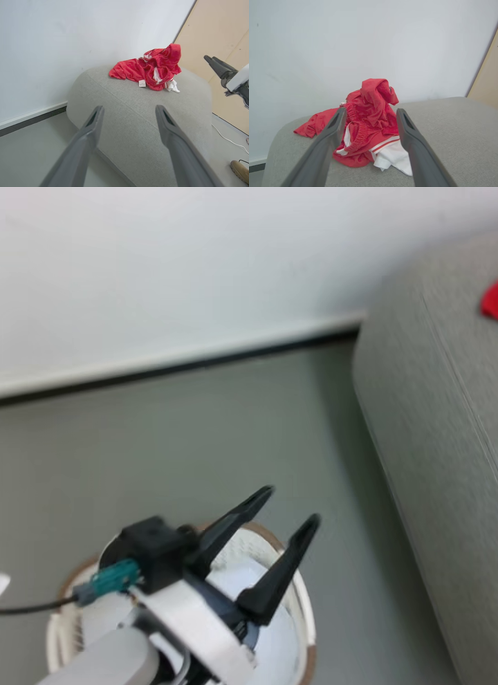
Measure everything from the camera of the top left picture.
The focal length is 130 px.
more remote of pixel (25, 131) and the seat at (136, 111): pixel (25, 131)
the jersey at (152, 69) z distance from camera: 48 cm
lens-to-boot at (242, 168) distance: 73 cm
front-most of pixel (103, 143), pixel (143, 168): pixel (143, 168)
